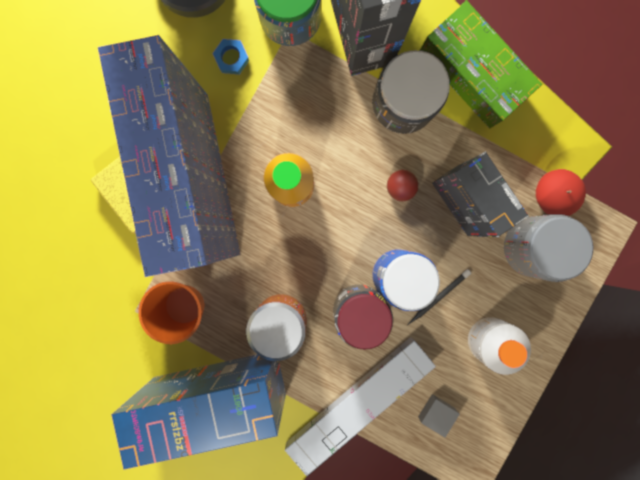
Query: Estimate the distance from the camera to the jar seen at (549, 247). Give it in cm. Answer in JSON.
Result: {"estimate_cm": 86.2}
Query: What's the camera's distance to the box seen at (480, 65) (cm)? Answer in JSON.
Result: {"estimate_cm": 90.7}
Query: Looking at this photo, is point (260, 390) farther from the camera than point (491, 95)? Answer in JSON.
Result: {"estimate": false}
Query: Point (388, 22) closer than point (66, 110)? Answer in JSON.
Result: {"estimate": true}
